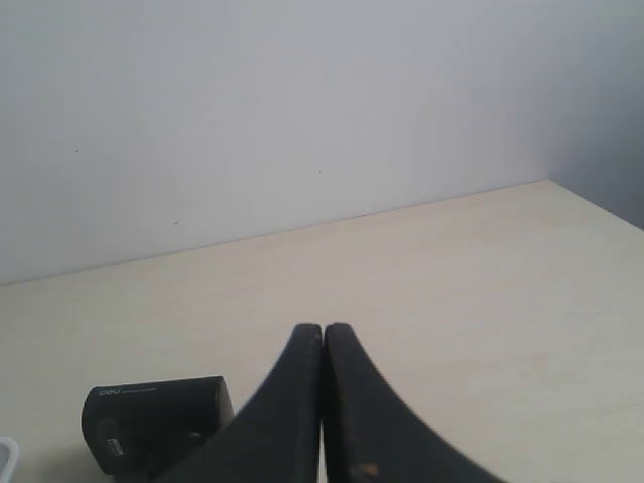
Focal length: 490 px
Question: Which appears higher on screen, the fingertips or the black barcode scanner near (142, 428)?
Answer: In the image, the fingertips appear higher than the black barcode scanner near (142, 428).

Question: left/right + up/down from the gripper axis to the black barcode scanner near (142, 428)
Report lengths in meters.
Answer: Move the gripper 0.113 meters left and 0.166 meters down.

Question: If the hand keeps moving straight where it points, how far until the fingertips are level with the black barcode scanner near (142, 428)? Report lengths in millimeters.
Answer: That'd be 156 millimeters.

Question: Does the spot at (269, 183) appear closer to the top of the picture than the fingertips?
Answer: Yes.

